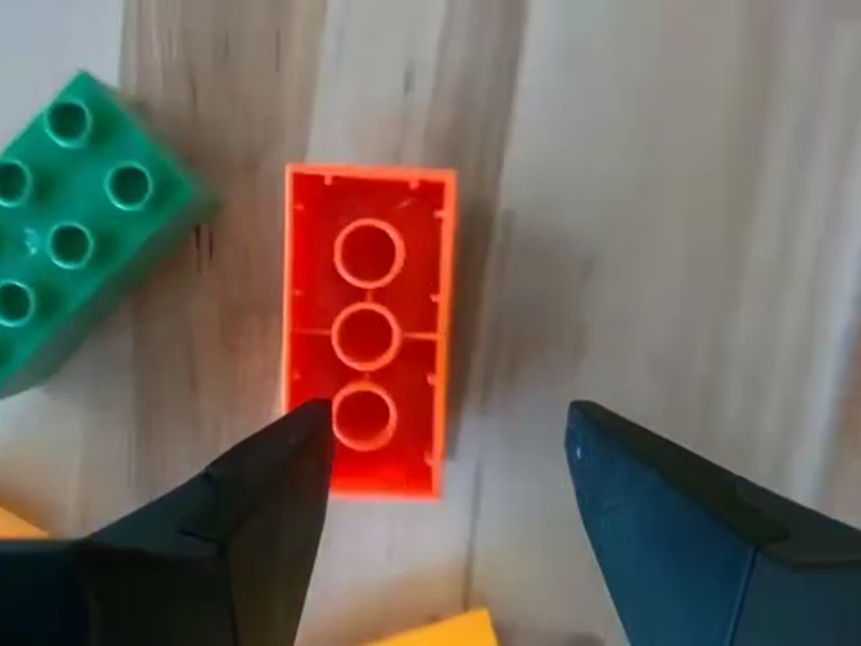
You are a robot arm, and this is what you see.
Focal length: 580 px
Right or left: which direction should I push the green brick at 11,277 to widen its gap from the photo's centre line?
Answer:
left
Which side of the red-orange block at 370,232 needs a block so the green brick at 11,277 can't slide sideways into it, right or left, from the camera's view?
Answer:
left
